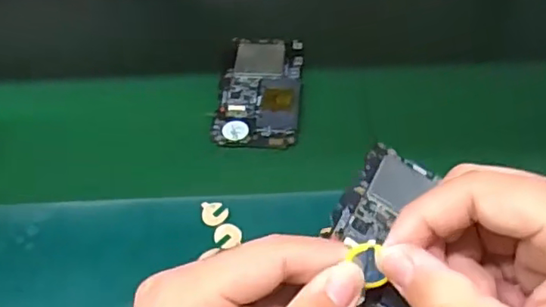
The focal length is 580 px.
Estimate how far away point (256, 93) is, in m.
0.477
